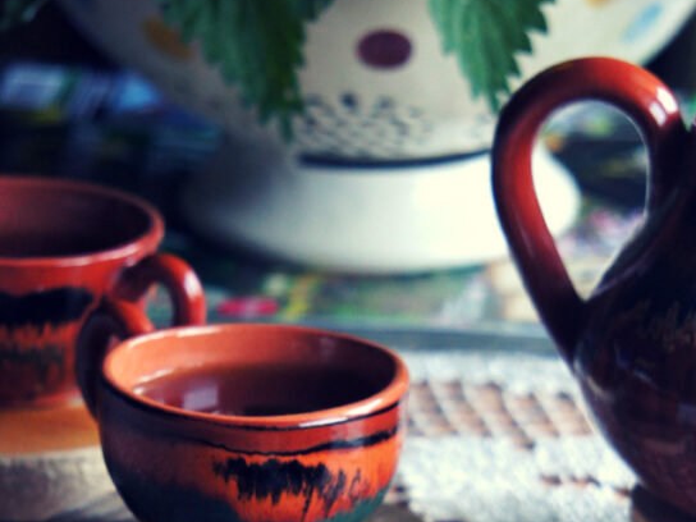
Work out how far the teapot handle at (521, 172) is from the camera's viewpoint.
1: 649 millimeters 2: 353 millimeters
1
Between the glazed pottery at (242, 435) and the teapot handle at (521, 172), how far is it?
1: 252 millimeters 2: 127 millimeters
2
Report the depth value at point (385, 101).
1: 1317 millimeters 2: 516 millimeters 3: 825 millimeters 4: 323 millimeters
3
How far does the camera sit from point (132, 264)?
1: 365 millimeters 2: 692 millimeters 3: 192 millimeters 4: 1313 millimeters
2
